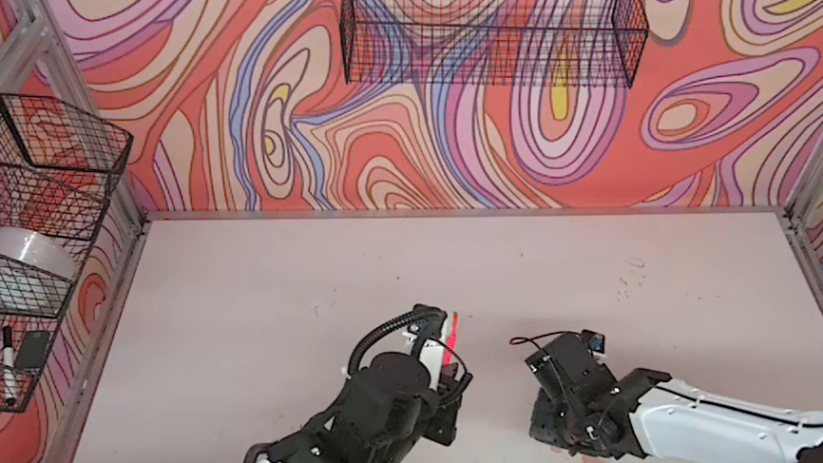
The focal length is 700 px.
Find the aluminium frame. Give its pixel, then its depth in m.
(50, 34), 0.969 m
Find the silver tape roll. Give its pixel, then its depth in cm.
(26, 267), 71.2 cm
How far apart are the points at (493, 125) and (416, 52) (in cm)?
18.6
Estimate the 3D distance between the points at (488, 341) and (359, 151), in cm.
52.7
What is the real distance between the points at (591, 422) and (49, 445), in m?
0.778
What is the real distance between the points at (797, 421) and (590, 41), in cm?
69.4
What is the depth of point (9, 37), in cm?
91.3
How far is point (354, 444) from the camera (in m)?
0.617
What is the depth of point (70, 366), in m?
1.064
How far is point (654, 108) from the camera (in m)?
1.139
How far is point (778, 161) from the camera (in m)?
1.226
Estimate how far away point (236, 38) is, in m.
1.033
